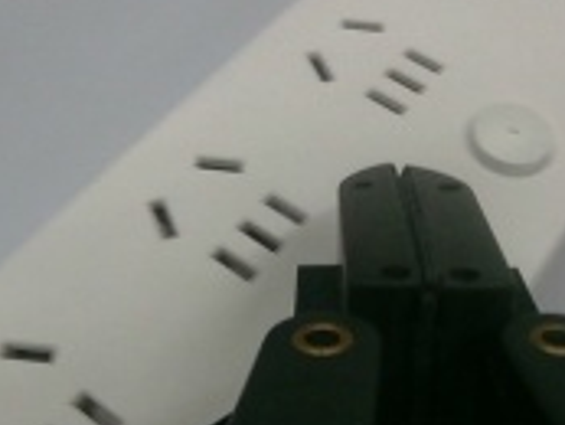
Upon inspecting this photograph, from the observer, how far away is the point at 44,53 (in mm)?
185

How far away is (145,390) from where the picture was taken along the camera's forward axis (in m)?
0.101

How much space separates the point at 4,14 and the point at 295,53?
96mm

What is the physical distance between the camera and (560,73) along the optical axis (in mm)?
131

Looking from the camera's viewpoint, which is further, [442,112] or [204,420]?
[442,112]

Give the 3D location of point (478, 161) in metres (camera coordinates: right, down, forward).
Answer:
(0.034, -0.009, 0.121)

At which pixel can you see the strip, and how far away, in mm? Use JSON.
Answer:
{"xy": [197, 201], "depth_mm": 118}

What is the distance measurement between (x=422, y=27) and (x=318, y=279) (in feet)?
0.220

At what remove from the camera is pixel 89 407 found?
0.100 m

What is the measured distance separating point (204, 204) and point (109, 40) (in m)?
0.086

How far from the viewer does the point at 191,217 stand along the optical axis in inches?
4.60

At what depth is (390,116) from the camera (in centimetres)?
12.7

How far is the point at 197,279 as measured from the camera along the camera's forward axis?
110 mm

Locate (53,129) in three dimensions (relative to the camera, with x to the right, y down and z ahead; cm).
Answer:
(-5.2, -1.9, 17.1)

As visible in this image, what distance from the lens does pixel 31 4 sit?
0.641 ft

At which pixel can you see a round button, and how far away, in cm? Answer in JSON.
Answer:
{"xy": [511, 132], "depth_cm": 12.2}

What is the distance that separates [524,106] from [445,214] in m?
0.045

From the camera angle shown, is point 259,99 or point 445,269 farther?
point 259,99

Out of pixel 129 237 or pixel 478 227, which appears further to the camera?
pixel 129 237
